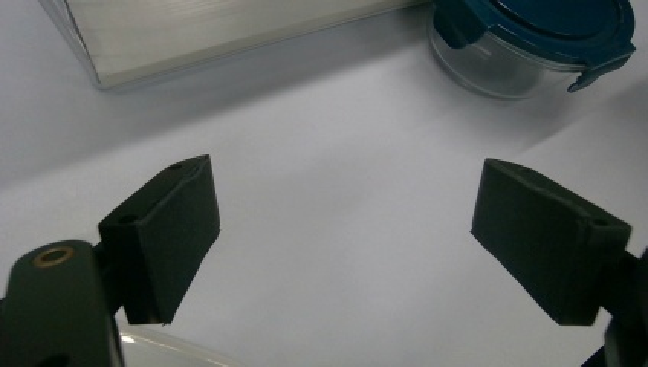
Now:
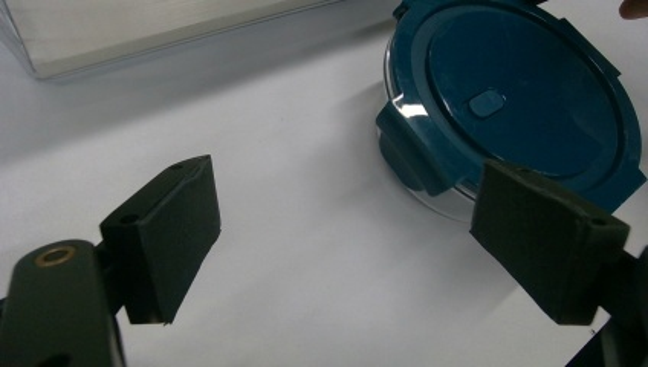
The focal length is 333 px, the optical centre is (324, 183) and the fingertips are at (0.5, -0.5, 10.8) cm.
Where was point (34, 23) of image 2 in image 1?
[100, 41]
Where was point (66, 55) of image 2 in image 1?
[126, 68]
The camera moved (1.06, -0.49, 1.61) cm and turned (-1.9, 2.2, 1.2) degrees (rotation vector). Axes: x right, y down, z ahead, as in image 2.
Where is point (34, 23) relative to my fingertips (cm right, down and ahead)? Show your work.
Match in image 1: (100, 41)
Lens distortion: small
Without the rotation = (100, 41) rotated by (1.9, -2.2, -1.2) degrees = (74, 29)
Parallax in x = 74 - 34 = 40 px
Pixels from centre = 74 - 324 = -250 px
Depth = (focal length * move right - pixels from centre * move ahead) / parallax = (333 * 1.06 - (-250) * 1.61) / 40 = (352.98 - (-402.5)) / 40 = 755.48 / 40 = 18.9 cm
Right of the camera ≈ -16.6 cm
Down from the camera ≈ -9.2 cm
From the fingertips = (right, down, depth) - fingertips = (-16.6, -9.2, 18.9) - (0.5, -0.5, 10.8) = (-17.1, -8.7, 8.1) cm
Between the fingers? no
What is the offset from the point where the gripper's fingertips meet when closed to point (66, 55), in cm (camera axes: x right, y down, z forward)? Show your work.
Match in image 1: (126, 68)
Lens distortion: small
Without the rotation = (126, 68) rotated by (1.9, -2.2, -1.2) degrees = (103, 57)
Parallax in x = 103 - 66 = 37 px
Pixels from centre = 103 - 324 = -221 px
Depth = (focal length * move right - pixels from centre * move ahead) / parallax = (333 * 1.06 - (-221) * 1.61) / 37 = (352.98 - (-355.81)) / 37 = 708.79 / 37 = 19.2 cm
Right of the camera ≈ -15.0 cm
Down from the camera ≈ -7.5 cm
From the fingertips = (right, down, depth) - fingertips = (-15.0, -7.5, 19.2) - (0.5, -0.5, 10.8) = (-15.5, -7.0, 8.4) cm
Between the fingers? no
